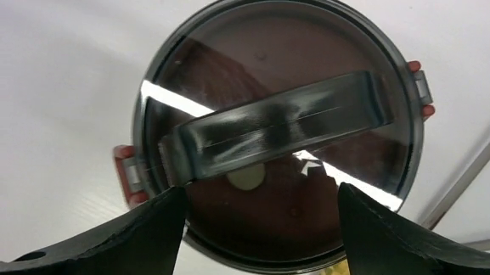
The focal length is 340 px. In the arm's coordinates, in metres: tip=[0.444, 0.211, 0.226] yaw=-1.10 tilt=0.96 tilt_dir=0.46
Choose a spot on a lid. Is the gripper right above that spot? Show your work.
Lid: pixel (310, 94)
Going straight down, the gripper lands at: (263, 190)
Error right in the picture ≈ 0.019 m
Error up in the picture ≈ 0.037 m
Picture right, in the arm's axes = (cos(yaw), sin(yaw)) = (cos(-1.10), sin(-1.10)) = (0.454, -0.891)
Picture up, in the arm's axes = (-sin(yaw), cos(yaw)) = (0.891, 0.454)
Move = error right × picture right + error up × picture up = 0.019 × (0.454, -0.891) + 0.037 × (0.891, 0.454) = (0.042, 0.000) m
Target = tip + move = (0.444, 0.211) + (0.042, 0.000) = (0.486, 0.211) m
Distance to move = √(0.042² + 0.000²) = 0.042 m
Lined up (within 0.02 m)? 0.042 ≥ 0.02, so no
